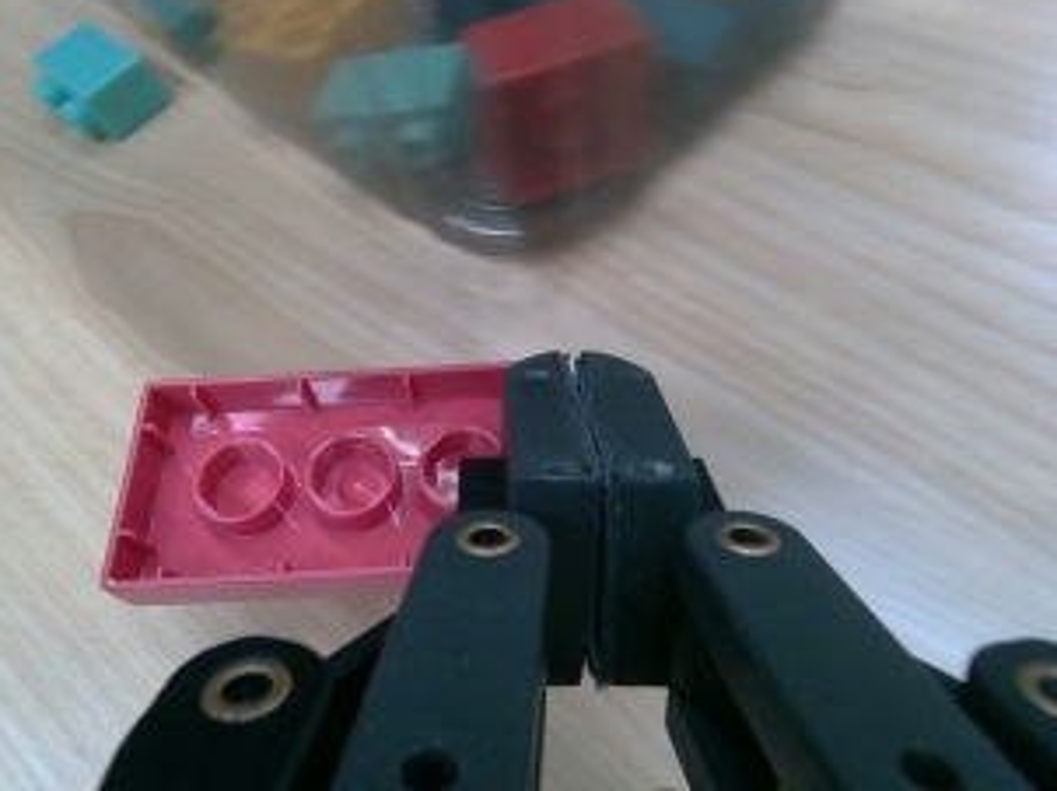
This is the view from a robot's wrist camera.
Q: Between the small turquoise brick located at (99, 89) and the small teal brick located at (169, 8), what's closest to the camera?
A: The small turquoise brick, I think.
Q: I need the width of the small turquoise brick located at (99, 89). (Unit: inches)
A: Approximately 1.3 inches.
